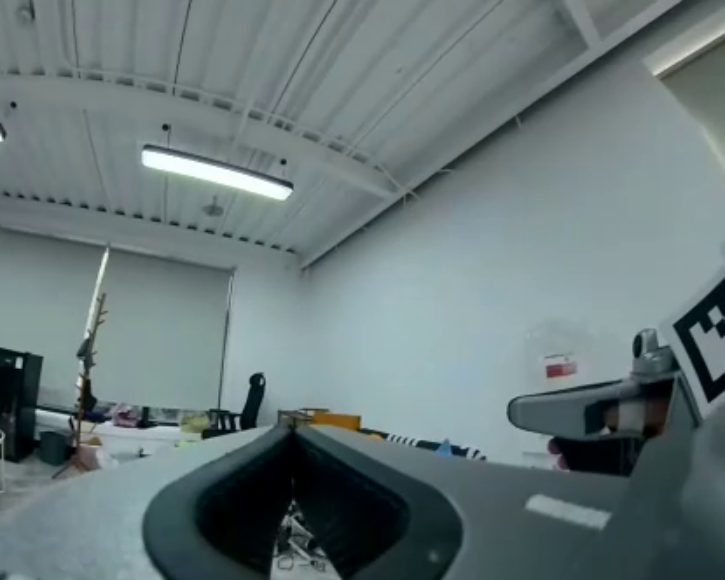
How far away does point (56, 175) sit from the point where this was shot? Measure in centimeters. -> 147.9 cm
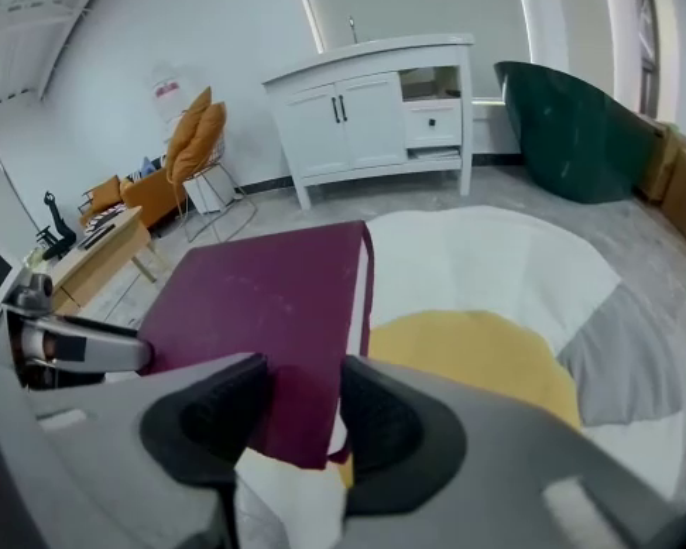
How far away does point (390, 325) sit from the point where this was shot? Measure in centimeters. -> 39.9 cm
